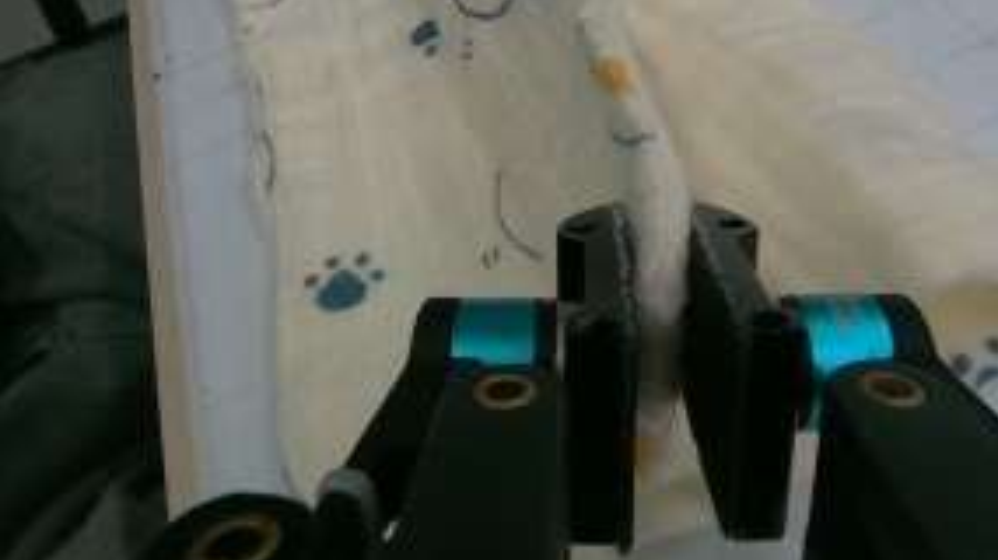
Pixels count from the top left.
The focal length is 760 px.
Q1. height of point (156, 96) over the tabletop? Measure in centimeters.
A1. It's 0.0 centimetres up.

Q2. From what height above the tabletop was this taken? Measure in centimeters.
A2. The camera is at 13.2 centimetres.

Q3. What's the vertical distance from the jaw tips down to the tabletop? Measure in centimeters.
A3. I'd estimate 3.6 centimetres.

